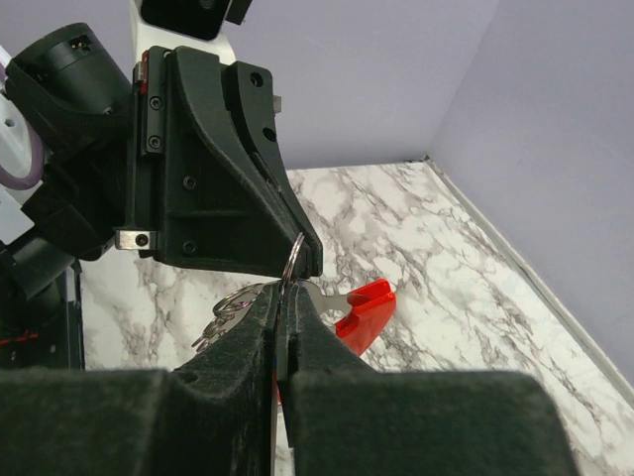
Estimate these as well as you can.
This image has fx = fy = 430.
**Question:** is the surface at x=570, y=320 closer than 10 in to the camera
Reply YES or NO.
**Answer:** NO.

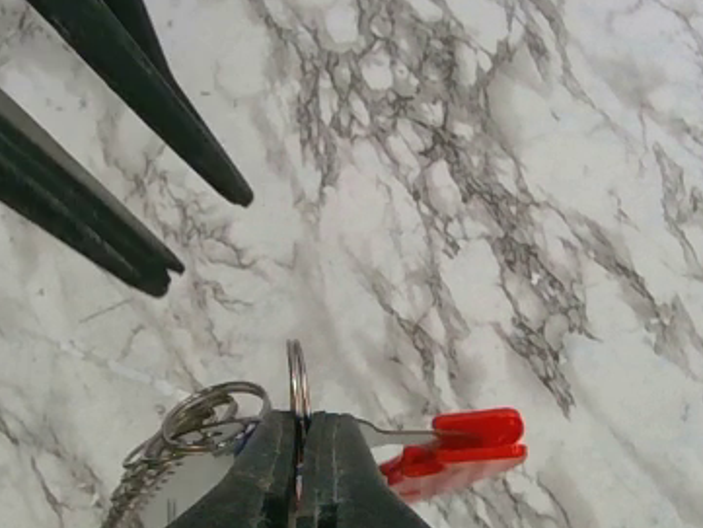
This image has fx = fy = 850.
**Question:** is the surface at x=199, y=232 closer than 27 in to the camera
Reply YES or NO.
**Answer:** YES.

